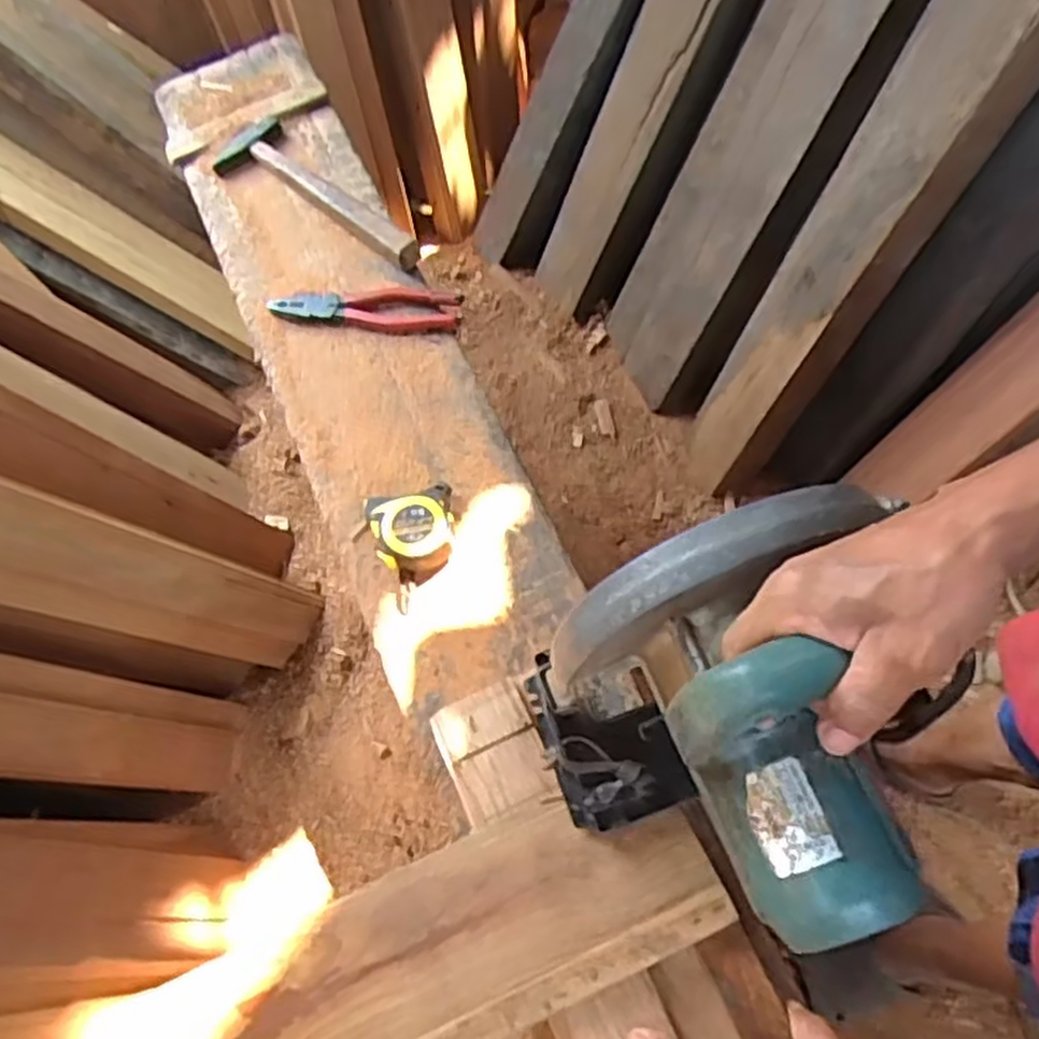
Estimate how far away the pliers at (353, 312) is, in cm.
82.7
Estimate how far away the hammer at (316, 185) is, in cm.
87.7
